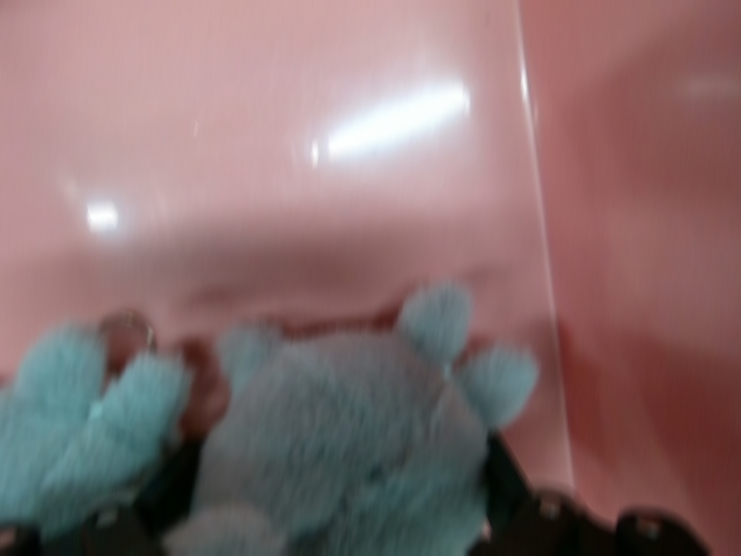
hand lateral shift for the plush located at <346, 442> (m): 0.003 right
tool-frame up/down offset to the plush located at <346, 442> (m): 0.023 up
